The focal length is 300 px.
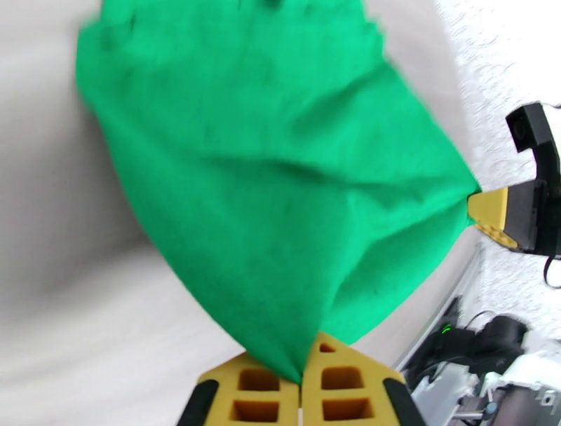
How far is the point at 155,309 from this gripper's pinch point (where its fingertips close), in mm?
84

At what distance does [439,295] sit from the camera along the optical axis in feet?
1.32

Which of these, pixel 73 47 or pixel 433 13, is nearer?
pixel 73 47

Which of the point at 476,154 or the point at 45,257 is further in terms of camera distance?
the point at 476,154

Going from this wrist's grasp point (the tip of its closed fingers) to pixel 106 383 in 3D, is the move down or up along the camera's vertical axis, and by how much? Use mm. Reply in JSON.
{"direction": "down", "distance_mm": 45}

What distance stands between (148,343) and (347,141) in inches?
7.15

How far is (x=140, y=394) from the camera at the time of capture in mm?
122

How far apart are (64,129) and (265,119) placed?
0.376 feet

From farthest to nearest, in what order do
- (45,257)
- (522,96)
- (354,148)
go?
(522,96), (354,148), (45,257)

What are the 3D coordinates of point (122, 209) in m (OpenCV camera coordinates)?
(-0.080, 0.001, 0.124)

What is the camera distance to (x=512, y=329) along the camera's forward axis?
0.976 ft

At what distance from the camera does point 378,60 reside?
0.26m

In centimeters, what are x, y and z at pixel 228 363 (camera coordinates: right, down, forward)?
(-1.6, 4.1, 6.9)

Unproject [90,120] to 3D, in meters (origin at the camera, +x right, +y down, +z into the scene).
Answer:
(-0.095, -0.042, 0.111)

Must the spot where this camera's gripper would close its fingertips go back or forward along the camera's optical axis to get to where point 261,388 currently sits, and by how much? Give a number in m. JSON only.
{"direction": "back", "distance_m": 0.020}

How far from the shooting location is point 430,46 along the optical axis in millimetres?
409

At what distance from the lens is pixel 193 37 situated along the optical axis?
0.14 meters

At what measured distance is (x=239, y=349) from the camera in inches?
6.61

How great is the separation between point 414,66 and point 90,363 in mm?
460

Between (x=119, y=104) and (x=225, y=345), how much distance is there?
0.483ft

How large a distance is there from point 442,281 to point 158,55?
0.47 metres

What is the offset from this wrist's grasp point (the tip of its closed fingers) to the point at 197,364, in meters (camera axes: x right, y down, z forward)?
(-0.056, 0.043, 0.058)

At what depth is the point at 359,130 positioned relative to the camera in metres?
0.21

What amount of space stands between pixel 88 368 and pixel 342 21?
32.5cm

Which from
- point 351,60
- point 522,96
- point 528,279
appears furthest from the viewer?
point 528,279

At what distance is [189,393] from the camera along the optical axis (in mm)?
143

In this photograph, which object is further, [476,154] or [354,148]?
[476,154]
